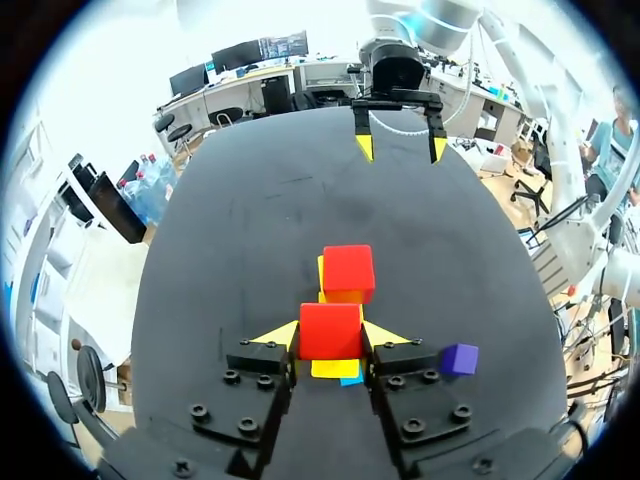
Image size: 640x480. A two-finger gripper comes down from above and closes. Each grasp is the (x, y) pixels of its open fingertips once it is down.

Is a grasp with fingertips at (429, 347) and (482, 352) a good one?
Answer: Yes

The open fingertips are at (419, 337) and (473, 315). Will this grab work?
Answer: No

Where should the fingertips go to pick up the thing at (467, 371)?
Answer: [[425, 370], [481, 351]]

